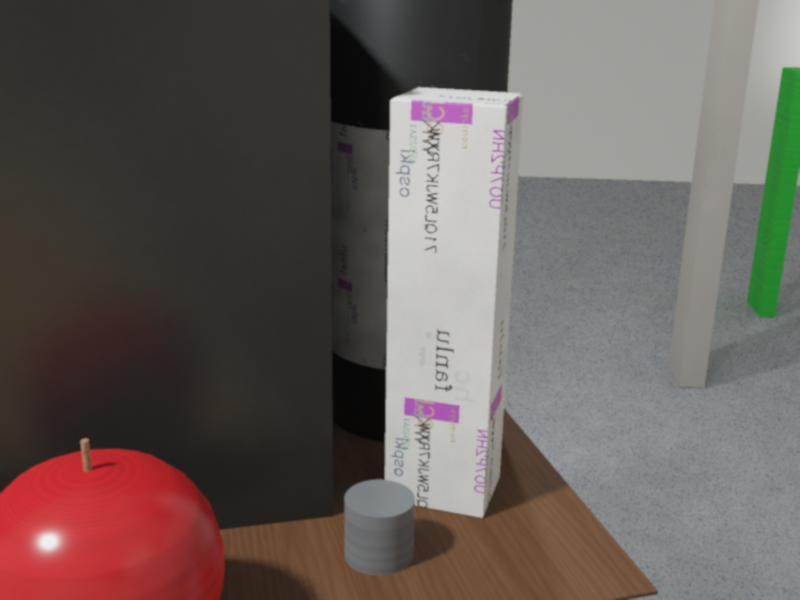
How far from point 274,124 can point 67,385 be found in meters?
0.13

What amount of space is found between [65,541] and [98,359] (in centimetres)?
10.0

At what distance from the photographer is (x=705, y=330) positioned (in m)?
2.48

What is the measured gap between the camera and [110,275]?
0.35 meters

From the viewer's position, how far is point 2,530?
0.917 ft

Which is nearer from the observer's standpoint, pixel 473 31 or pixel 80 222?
pixel 80 222

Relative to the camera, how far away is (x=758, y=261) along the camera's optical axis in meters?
3.09

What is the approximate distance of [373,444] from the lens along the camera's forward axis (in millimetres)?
468

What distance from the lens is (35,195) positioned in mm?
333

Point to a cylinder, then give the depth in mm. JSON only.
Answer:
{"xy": [379, 527], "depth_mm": 361}

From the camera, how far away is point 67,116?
1.073 feet

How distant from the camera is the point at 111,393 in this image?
365mm

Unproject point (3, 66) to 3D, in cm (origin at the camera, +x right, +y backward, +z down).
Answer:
(-13.3, -31.7, -7.8)

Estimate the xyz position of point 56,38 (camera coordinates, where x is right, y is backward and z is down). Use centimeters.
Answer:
(-11.6, -31.8, -8.8)

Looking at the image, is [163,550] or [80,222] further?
[80,222]

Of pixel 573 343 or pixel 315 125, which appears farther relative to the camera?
pixel 573 343

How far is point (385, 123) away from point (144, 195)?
0.12m

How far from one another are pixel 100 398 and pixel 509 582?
173 millimetres
